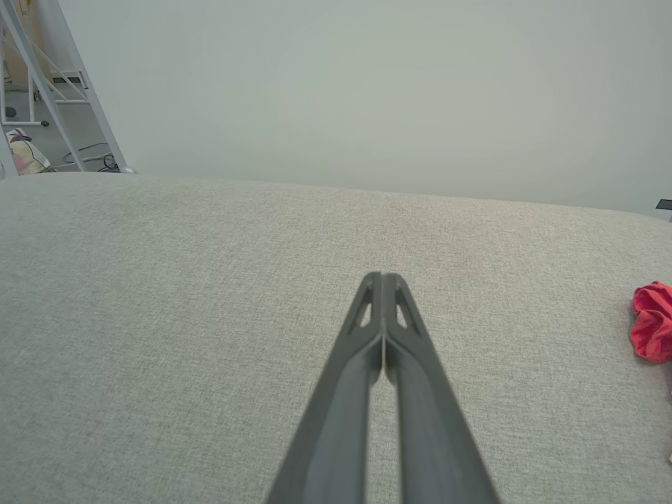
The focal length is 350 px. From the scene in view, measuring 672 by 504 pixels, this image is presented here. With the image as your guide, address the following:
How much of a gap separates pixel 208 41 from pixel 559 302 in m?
0.683

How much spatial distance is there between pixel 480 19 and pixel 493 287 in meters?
0.427

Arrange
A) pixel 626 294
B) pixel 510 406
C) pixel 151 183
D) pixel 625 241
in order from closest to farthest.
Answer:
pixel 510 406 < pixel 626 294 < pixel 625 241 < pixel 151 183

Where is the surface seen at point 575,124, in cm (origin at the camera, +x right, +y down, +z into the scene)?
(39.9, -21.3, 53.1)

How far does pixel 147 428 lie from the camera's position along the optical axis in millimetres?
229

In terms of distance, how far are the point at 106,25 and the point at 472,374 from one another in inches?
33.27

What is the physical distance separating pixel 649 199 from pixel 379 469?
27.66 inches

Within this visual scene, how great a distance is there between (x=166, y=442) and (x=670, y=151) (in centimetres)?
78.4

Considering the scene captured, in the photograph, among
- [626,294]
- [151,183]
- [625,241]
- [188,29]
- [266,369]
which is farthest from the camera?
[188,29]

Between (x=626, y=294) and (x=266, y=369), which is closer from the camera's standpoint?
(x=266, y=369)

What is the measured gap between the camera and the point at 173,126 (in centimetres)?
75.7

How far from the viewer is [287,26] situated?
1.863ft

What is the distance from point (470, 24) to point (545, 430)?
54.4 cm

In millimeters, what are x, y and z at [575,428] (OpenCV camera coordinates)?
(153, 113, 203)

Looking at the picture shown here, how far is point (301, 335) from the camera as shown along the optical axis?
27.1cm

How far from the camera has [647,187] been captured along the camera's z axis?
55.8 cm

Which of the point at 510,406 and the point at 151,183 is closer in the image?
the point at 510,406

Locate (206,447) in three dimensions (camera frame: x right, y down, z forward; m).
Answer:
(-0.079, 0.120, 0.217)

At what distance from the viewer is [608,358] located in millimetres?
238

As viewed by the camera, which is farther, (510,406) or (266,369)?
(266,369)

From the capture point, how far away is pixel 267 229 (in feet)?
1.279

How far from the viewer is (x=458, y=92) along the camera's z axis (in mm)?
555

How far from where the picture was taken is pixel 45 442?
229 mm
